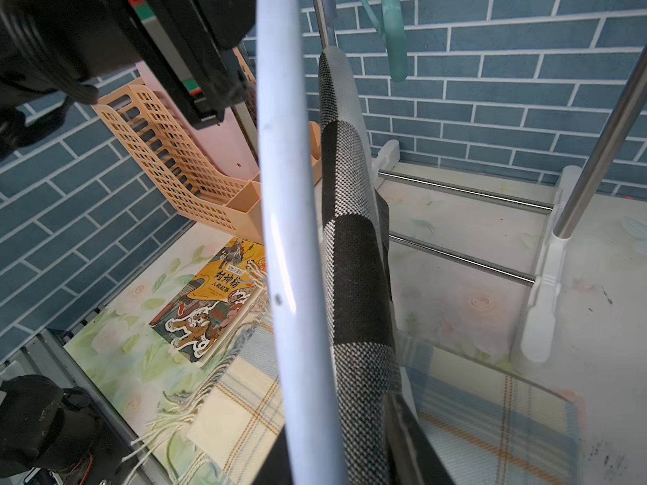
How far do you reckon pixel (187, 83) is from pixel (591, 183) (mm)? Digits only.
440
From this vantage point, how far off is pixel (426, 340) (mm)? Digits only.
399
Which is the far one, pixel (591, 183) or pixel (564, 294)?
pixel (564, 294)
How far into the scene is pixel (70, 163), counting from the camera (mm)? Digits only.
578
quick check: pixel (521, 334) or pixel (634, 211) closer to cam?
pixel (521, 334)
